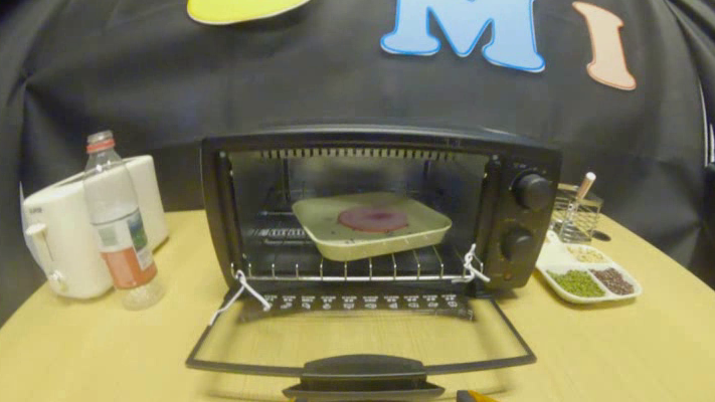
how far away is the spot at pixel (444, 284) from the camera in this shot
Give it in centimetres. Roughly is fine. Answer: 33 centimetres.
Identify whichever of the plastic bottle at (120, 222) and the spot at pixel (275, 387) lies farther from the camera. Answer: The plastic bottle at (120, 222).
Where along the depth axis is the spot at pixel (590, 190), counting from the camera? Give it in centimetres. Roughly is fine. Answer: 64 centimetres.
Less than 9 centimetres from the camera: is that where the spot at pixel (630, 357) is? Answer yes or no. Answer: No.
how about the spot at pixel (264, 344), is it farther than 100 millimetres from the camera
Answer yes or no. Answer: Yes.
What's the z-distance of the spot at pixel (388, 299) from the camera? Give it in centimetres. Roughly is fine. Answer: 33 centimetres.
